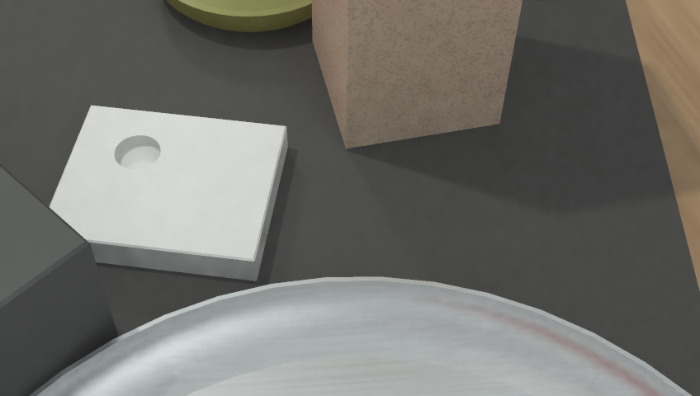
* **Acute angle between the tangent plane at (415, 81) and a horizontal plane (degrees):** 90°
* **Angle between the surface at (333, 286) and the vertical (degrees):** 12°
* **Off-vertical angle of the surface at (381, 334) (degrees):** 63°
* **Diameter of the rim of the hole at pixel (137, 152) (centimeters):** 1.4 cm
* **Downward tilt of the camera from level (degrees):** 51°
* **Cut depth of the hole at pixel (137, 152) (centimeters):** 0.4 cm
